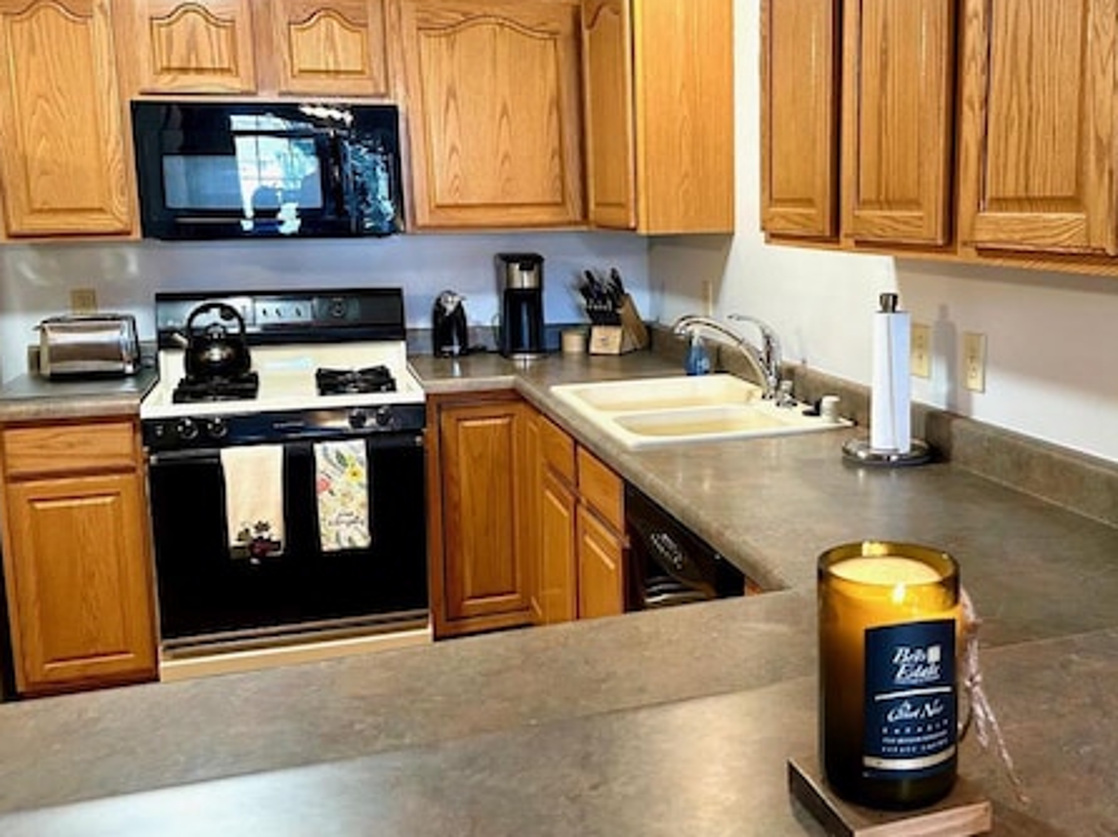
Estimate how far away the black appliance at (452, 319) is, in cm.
377.0
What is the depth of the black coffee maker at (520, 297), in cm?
374.0
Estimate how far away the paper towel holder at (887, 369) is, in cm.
220.3
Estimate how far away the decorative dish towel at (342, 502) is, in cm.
316.0
